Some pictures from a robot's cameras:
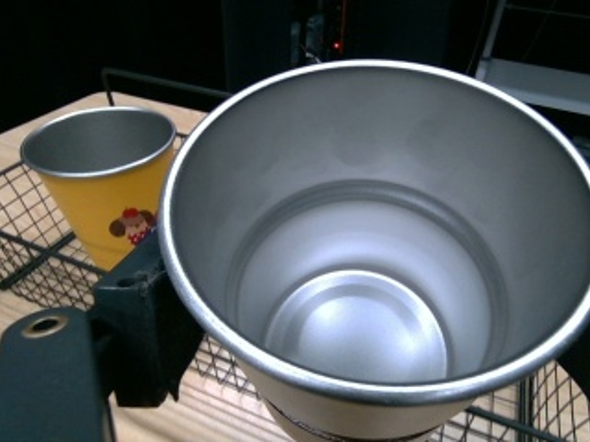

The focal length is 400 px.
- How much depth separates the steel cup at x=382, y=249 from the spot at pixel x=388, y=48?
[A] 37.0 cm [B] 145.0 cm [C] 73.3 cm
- [B]
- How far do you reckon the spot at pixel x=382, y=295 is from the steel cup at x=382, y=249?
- 1.5 cm
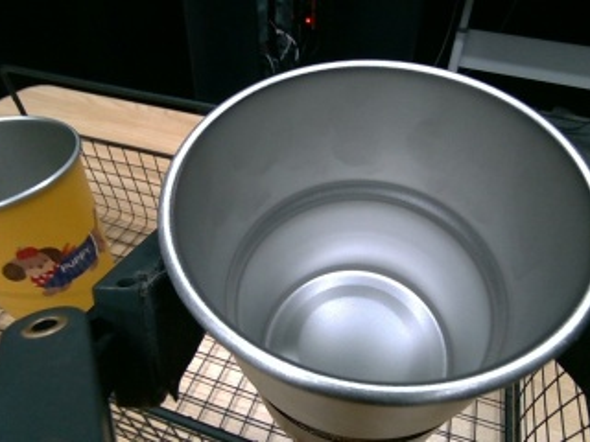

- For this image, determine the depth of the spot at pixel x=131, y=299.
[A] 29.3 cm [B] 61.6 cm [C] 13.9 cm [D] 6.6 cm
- [D]
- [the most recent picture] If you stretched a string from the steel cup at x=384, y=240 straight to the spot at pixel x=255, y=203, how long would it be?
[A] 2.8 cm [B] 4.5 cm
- [B]
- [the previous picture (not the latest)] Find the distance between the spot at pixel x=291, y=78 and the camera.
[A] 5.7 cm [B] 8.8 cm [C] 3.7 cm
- [B]
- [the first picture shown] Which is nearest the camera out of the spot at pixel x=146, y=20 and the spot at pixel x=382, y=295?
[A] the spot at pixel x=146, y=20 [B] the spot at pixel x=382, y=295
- [B]
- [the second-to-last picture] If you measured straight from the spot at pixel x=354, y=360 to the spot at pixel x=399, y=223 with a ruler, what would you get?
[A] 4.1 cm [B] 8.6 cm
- [A]
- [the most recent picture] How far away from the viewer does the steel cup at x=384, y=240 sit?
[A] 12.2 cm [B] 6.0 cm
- [A]
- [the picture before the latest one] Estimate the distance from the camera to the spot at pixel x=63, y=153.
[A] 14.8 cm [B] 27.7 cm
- [B]
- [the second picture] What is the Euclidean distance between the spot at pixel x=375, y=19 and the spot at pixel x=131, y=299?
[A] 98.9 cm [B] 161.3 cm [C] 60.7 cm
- [B]
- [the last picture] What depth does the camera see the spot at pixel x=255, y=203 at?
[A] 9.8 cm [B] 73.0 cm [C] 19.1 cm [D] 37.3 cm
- [A]
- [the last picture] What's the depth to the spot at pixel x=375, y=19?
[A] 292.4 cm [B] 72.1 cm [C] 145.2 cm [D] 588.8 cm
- [C]
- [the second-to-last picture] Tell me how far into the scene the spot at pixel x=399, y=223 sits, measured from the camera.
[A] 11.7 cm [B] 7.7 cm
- [A]
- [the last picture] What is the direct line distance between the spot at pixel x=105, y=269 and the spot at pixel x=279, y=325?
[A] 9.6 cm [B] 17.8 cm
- [B]
